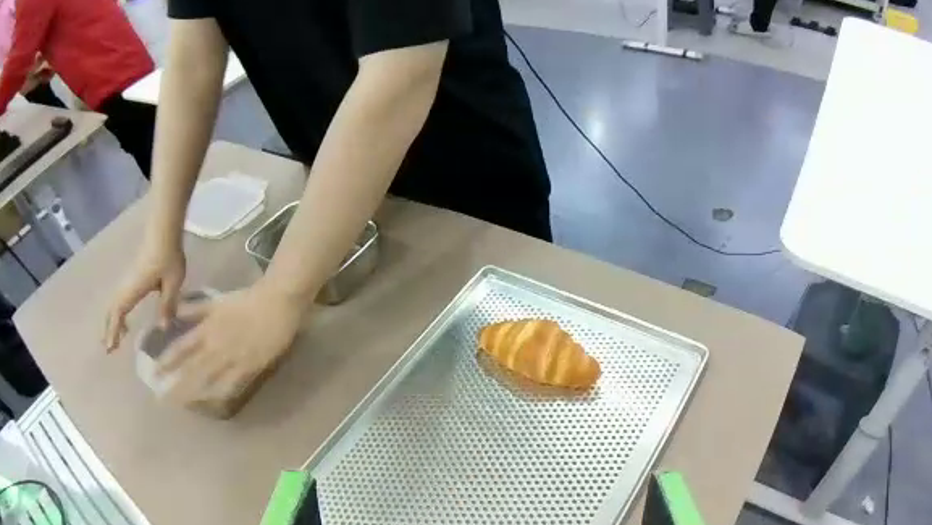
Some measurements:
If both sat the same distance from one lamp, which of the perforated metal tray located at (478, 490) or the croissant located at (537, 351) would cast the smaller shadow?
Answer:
the croissant
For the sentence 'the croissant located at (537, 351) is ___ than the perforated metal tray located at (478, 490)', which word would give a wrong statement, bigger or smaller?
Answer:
bigger
